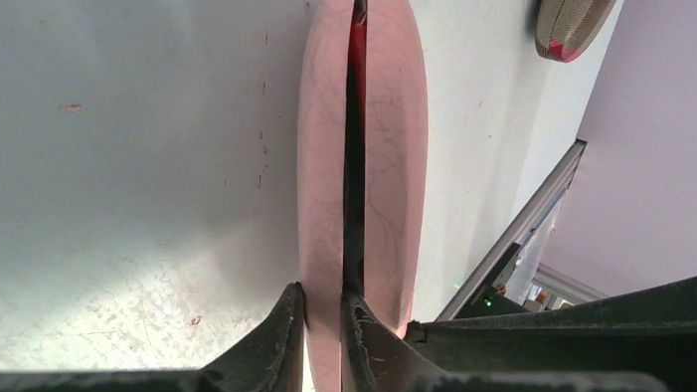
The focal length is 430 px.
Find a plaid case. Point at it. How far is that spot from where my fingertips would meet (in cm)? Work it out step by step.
Where the fingertips would meet: pixel (323, 291), depth ≈ 14.9 cm
Plaid case: pixel (571, 22), depth ≈ 24.7 cm
Ahead = object depth - fingertip depth = 24.7 - 14.9 = 9.8 cm
Right of the fingertips ≈ 14.4 cm
Down from the fingertips ≈ -14.5 cm
Straight-line distance = √(ahead² + right² + down²) = √(9.8² + 14.4² + (-14.5)²) = 22.7 cm
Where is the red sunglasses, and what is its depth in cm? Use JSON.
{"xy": [358, 55], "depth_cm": 10.8}
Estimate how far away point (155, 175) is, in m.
0.12
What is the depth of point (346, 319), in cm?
11.2
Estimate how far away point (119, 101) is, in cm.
10.2
